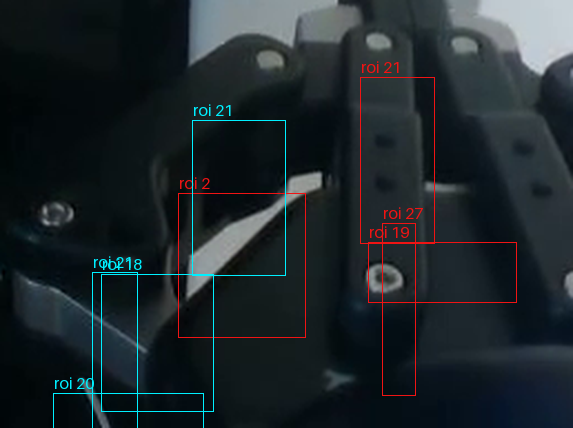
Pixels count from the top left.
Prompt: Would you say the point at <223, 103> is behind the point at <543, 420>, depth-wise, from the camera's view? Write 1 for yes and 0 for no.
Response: 1

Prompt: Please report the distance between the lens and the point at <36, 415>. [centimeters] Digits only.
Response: 119.5

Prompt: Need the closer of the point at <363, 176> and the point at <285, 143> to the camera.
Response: point at <363, 176>

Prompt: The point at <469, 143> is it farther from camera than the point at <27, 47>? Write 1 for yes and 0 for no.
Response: 0

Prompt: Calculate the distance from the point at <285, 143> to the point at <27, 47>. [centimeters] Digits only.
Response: 139.5

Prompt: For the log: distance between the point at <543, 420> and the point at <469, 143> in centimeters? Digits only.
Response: 5.6

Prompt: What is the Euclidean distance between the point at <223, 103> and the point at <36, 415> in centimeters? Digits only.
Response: 105.2

